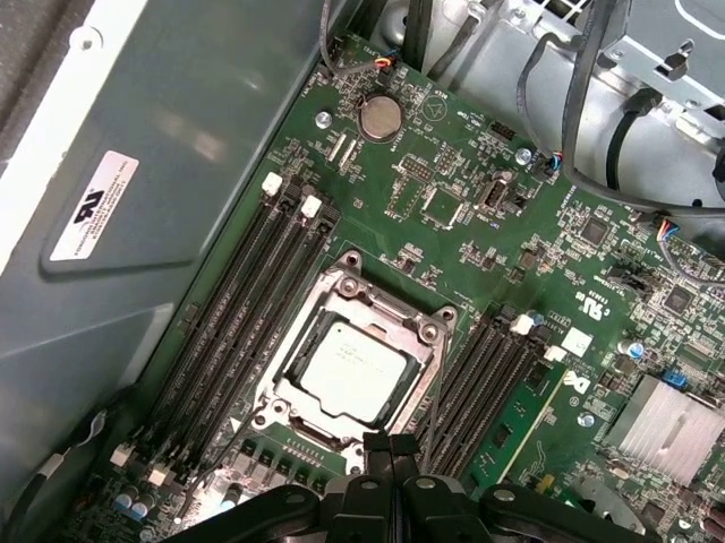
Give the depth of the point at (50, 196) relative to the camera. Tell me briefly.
9.2 centimeters or so.
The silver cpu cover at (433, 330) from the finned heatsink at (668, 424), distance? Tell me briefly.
Just about 13.0 centimeters.
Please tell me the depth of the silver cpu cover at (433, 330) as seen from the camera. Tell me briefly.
Somewhere near 22.3 centimeters.
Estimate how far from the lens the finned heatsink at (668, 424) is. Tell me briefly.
Estimated at 22.5 centimeters.
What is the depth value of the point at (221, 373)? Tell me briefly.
I'd estimate 22.4 centimeters.
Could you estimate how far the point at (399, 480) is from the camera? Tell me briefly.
Around 11.5 centimeters.
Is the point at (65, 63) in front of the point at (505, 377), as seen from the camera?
Yes.
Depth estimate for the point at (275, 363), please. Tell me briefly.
Estimated at 22.5 centimeters.
